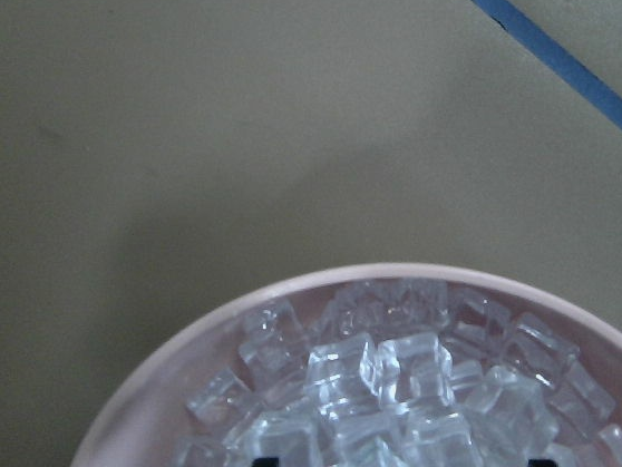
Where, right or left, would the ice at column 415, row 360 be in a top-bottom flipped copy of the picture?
Right.

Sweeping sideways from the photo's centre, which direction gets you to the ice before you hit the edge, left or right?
Right.

